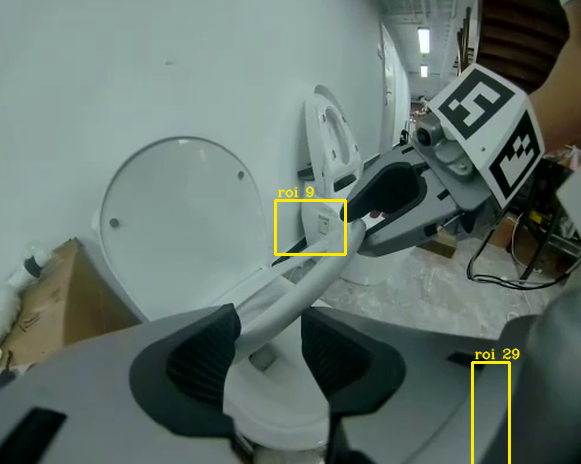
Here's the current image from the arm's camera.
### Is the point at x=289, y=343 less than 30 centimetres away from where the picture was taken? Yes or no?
no

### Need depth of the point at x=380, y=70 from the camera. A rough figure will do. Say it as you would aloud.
one hundred eighty-one centimetres

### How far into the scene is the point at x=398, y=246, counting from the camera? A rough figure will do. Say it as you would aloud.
fourteen centimetres

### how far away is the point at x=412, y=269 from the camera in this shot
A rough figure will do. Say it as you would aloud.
one hundred seven centimetres

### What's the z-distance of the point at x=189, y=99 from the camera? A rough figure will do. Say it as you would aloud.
thirty-nine centimetres

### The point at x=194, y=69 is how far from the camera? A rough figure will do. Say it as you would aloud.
thirty-six centimetres

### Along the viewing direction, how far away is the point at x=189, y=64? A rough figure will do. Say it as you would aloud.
thirty-four centimetres

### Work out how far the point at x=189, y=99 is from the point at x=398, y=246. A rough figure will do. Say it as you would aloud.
sixty-one centimetres

